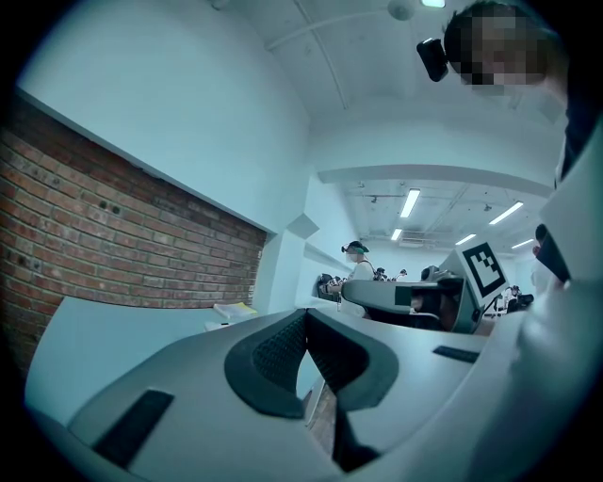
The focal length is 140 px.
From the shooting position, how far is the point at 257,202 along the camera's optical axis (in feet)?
3.349

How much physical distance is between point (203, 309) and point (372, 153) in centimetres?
189.6

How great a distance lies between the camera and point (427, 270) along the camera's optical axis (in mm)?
157

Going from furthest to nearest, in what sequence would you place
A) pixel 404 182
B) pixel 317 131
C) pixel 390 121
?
pixel 404 182, pixel 317 131, pixel 390 121

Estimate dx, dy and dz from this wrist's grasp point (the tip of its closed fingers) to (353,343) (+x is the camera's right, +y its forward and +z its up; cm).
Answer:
(1.8, -4.9, 0.0)

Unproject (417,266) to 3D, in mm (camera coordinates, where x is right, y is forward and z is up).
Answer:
(4491, 4665, -1136)

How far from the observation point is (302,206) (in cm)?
121.3

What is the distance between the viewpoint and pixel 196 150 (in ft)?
1.901

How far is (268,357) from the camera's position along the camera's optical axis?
63 mm

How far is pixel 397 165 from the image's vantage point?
1065mm

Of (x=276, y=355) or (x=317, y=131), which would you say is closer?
(x=276, y=355)

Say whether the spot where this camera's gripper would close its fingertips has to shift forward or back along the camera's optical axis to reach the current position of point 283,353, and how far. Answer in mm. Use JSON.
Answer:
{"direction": "back", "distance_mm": 35}

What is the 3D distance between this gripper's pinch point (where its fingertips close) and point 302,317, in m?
0.016

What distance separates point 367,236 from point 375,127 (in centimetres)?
488.5

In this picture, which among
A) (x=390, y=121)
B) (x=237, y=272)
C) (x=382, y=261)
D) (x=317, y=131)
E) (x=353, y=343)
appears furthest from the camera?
(x=382, y=261)

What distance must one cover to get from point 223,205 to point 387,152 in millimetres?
1463

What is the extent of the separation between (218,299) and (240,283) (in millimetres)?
225

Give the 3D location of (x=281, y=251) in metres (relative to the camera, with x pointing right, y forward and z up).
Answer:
(-0.191, 1.228, -0.121)

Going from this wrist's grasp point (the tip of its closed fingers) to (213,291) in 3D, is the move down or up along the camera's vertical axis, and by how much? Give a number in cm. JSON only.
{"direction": "down", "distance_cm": 31.8}

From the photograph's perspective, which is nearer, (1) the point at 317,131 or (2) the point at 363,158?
(2) the point at 363,158

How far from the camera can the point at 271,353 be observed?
66 millimetres

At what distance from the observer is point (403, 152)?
1045 millimetres

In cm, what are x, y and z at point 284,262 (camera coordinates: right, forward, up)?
(-17.2, 126.2, -21.8)

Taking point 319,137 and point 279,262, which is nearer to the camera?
point 279,262

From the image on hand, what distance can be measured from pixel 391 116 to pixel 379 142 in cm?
52.2

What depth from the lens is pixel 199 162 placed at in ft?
1.996

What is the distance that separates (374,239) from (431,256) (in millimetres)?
2450
